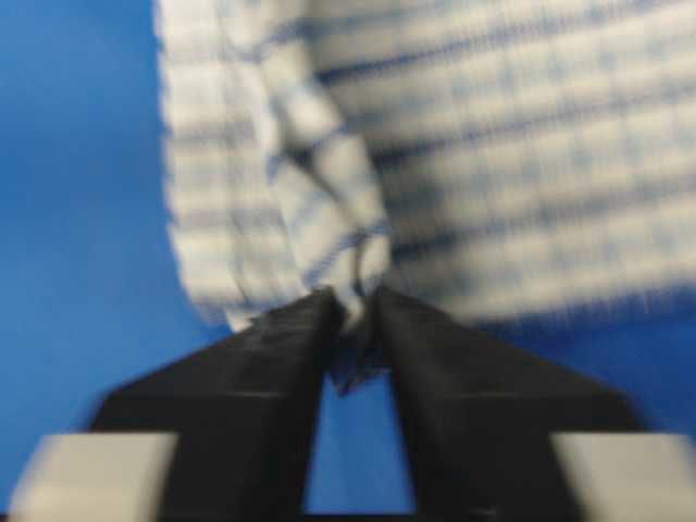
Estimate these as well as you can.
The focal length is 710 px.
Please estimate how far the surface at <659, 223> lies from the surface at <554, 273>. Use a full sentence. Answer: The straight-line distance between the surface at <659, 223> and the surface at <554, 273> is 1.2 inches.
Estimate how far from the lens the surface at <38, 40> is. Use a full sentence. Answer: The surface at <38, 40> appears at a camera distance of 8.0 inches.
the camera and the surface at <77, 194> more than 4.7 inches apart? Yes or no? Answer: yes
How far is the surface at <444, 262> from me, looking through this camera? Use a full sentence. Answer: From the lens, the surface at <444, 262> is about 7.5 inches away.
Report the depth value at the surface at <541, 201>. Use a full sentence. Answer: From the viewpoint of this photo, the surface at <541, 201> is 7.4 inches away.
